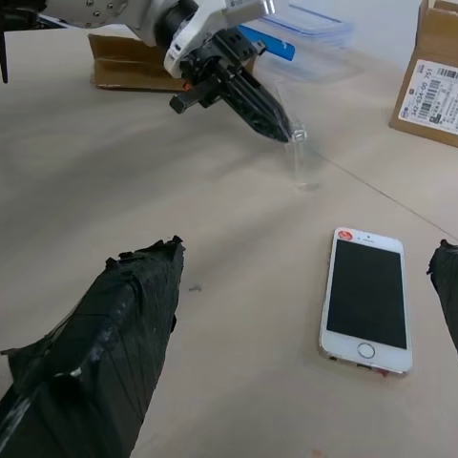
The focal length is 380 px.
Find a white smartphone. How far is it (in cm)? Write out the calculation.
Pixel: (364, 320)
Endpoints: (326, 294), (405, 305)
Size in pixels = √((405 - 326)² + (305 - 294)²) = 80 px
True size ≈ 5.3 cm
Depth = focal length · true size / size in pixels = 380 · 5.3 / 80 = 25.2 cm
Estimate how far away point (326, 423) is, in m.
0.19
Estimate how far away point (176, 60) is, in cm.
30.2
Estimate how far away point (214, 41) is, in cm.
30.8
